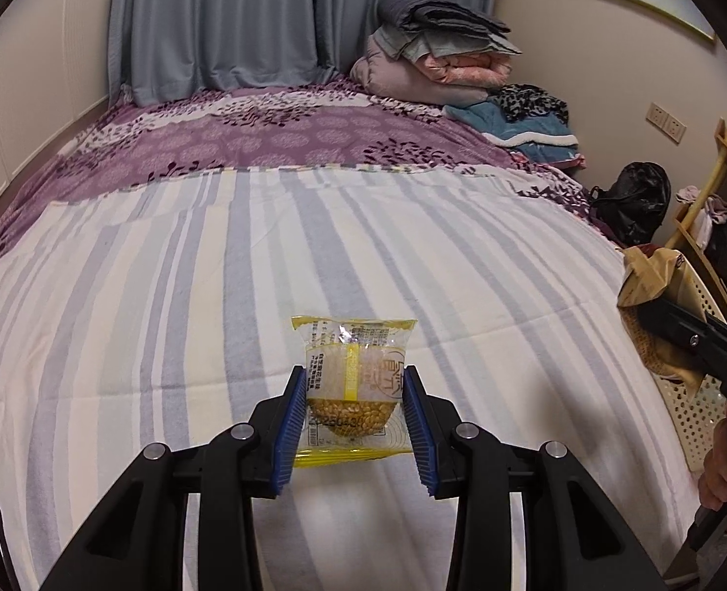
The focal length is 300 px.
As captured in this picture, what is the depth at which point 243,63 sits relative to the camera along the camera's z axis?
3.093 feet

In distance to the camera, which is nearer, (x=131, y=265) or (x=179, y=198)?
(x=131, y=265)

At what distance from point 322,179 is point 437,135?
1.800 ft

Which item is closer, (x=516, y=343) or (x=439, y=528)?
(x=439, y=528)

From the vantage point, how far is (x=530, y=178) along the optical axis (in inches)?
30.22

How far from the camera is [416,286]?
0.271 m

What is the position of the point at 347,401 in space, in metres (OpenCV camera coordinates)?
(-0.005, 0.038, 0.103)

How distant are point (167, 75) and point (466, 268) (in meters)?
1.365

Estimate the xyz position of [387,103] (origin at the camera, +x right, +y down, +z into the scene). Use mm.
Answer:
(100, -747, 1002)

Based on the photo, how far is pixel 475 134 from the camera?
94.9cm

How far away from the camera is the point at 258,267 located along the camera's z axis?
0.866ft

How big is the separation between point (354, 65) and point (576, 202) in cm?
114.6

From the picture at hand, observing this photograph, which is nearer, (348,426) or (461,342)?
(348,426)

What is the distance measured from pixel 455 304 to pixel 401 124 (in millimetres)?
823

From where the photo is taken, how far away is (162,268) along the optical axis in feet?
0.821

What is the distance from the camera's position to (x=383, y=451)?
110 mm

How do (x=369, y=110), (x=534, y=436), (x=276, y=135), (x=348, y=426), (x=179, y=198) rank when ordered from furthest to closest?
(x=369, y=110) > (x=276, y=135) > (x=179, y=198) > (x=534, y=436) > (x=348, y=426)

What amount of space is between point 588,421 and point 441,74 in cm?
128.1

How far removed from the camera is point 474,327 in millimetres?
246

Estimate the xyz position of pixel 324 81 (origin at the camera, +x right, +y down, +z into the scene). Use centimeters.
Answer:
(-16.3, -95.6, 109.6)

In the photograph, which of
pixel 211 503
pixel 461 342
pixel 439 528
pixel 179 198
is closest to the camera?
pixel 211 503

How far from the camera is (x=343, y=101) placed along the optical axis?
961mm

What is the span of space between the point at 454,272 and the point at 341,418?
222mm
